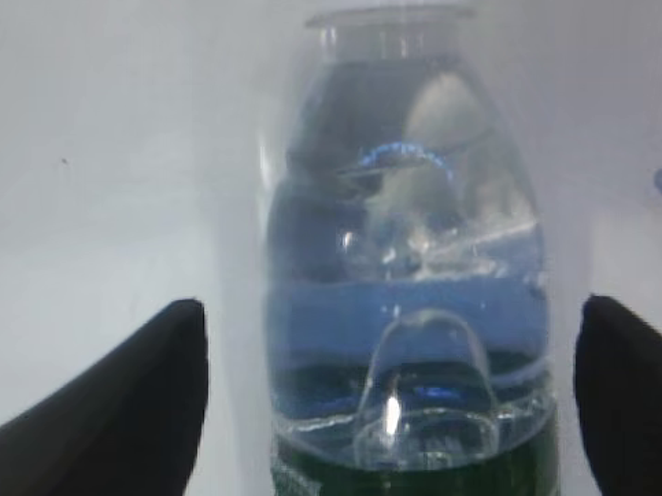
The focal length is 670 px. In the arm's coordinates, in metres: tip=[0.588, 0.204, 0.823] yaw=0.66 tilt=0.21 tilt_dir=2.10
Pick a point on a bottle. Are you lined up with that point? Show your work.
Bottle: at (414, 410)
Spot straight below the gripper: (392, 345)
Gap right in the image: about 0.004 m
Gap up in the image: about -0.009 m
Image right, in the arm's axes = (cos(yaw), sin(yaw)) = (cos(0.66), sin(0.66)) = (0.790, 0.613)
Image up, in the arm's axes = (-sin(yaw), cos(yaw)) = (-0.613, 0.790)
Move = gap right * image right + gap up * image up = 0.004 * (0.790, 0.613) + (-0.009) * (-0.613, 0.790) = (0.009, -0.005) m
Target = tip + move = (0.588, 0.204) + (0.009, -0.005) = (0.597, 0.199) m
Distance to move = sqrt(0.009^2 + (-0.005)^2) = 0.010 m
Lined up (within 0.02 m)? 0.010 < 0.02, so yes
